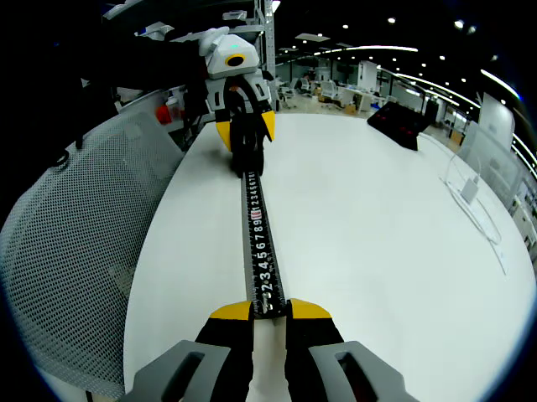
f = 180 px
Question: Verify: width of the tape measure @ column 263, row 280 > 10 mm? True or false?
Answer: True

